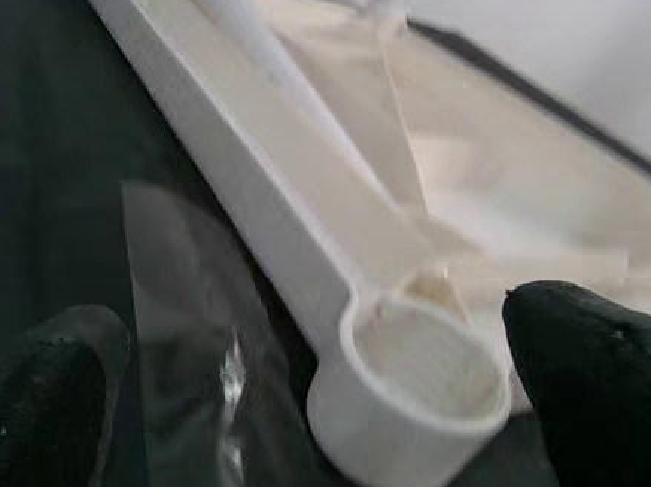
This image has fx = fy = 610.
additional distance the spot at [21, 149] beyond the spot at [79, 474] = 18.7 centimeters
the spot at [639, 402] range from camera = 7.0 centimeters
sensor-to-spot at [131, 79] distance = 35.7 centimeters
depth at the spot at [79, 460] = 7.4 centimeters
